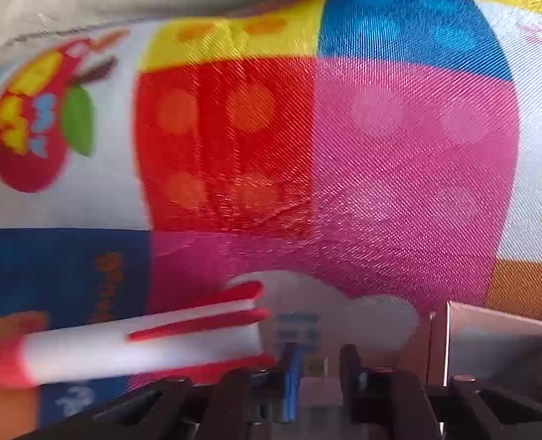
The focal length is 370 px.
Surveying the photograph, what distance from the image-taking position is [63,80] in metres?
0.205

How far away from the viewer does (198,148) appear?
0.184 m

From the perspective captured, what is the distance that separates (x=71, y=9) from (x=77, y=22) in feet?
0.141

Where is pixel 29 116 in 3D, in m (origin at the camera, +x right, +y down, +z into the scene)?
(-0.171, -0.077, 0.213)

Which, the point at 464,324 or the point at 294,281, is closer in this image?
the point at 464,324

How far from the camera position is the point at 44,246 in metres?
0.229

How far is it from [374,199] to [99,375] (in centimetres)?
15.9

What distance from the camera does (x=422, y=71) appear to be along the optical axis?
0.502 ft

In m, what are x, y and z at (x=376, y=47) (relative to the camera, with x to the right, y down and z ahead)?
(0.048, -0.084, 0.159)

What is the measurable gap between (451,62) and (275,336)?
0.554 ft

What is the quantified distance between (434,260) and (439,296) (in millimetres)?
23

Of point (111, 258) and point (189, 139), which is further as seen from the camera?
point (111, 258)

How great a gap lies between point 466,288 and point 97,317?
0.698 feet

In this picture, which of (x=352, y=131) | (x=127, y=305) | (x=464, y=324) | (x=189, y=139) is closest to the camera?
(x=464, y=324)

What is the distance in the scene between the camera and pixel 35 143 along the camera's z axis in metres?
0.213

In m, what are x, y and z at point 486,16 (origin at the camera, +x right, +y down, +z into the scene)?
(0.123, -0.129, 0.171)

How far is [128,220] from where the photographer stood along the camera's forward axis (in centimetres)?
21.5

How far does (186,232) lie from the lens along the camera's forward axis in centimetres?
20.7

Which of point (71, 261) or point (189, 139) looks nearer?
point (189, 139)

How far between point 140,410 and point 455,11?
0.786ft

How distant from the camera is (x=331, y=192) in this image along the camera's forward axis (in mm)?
175

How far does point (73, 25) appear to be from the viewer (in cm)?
73.8

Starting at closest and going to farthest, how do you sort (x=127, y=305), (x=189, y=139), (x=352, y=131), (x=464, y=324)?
(x=464, y=324) < (x=352, y=131) < (x=189, y=139) < (x=127, y=305)
